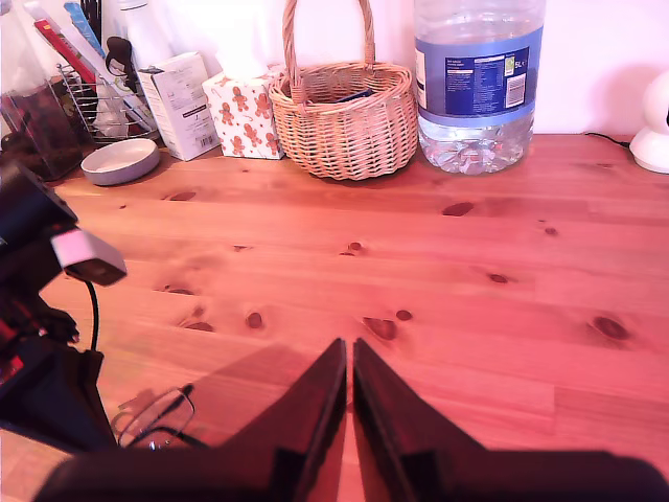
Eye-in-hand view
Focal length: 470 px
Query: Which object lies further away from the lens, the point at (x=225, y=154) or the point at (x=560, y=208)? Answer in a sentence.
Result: In this photo, of the point at (x=225, y=154) and the point at (x=560, y=208), the more distant one is the point at (x=225, y=154).
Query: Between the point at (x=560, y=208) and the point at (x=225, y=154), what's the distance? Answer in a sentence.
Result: As the crow flies, the point at (x=560, y=208) to the point at (x=225, y=154) is 53.8 cm.
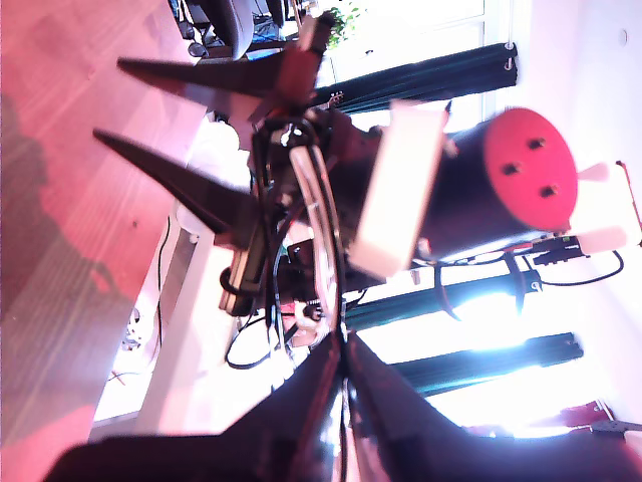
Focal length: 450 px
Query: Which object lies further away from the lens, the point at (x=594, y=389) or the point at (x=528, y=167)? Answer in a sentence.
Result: In this photo, of the point at (x=594, y=389) and the point at (x=528, y=167), the more distant one is the point at (x=594, y=389).
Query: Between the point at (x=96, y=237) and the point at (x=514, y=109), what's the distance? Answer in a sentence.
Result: As the crow flies, the point at (x=96, y=237) to the point at (x=514, y=109) is 26.5 cm.
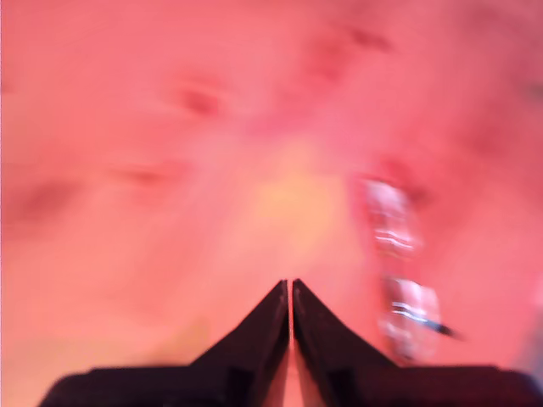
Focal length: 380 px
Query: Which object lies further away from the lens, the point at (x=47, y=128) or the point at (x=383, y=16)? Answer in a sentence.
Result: In this photo, of the point at (x=47, y=128) and the point at (x=383, y=16), the more distant one is the point at (x=383, y=16).
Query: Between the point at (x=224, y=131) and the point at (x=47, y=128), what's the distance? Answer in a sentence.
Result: As the crow flies, the point at (x=224, y=131) to the point at (x=47, y=128) is 11.7 cm.
